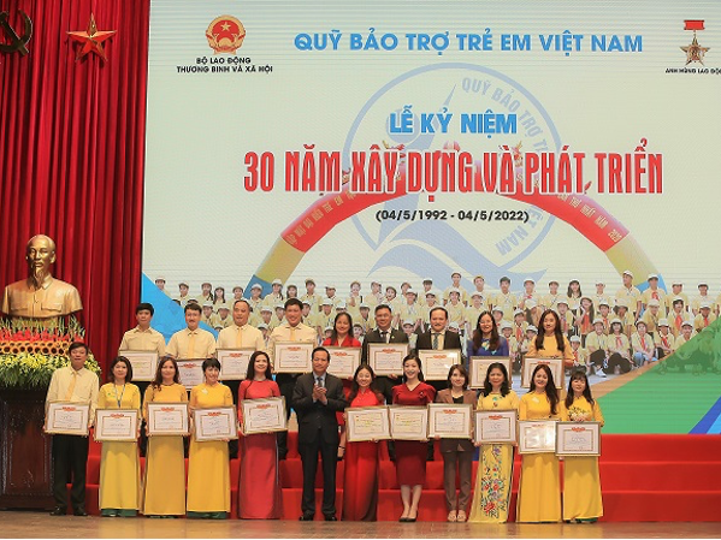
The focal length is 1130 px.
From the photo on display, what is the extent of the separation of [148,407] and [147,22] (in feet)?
14.2

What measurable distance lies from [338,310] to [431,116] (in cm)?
214

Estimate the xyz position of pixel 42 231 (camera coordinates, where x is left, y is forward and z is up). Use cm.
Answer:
(314, 1111, 38)

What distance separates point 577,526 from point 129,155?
18.5ft

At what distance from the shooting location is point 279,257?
1103 cm

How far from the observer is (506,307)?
1089 centimetres

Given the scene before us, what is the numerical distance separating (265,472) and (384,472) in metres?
0.99

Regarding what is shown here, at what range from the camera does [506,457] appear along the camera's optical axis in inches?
350

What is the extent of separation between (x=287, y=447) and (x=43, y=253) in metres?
3.05

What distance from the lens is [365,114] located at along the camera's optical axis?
11.2 metres

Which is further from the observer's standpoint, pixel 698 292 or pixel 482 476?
pixel 698 292

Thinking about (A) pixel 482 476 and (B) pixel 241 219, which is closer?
(A) pixel 482 476

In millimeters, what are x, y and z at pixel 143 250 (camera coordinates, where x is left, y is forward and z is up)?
(2132, 11060, 189)

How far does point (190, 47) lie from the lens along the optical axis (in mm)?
11267

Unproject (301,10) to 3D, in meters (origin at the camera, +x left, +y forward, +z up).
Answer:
(0.59, 11.35, 2.62)

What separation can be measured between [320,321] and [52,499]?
3.02 meters

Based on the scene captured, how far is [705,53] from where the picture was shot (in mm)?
11217

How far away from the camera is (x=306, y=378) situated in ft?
29.7

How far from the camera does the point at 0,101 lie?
37.0 feet

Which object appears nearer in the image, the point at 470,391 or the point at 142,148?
the point at 470,391

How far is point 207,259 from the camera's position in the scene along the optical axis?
11.0 meters
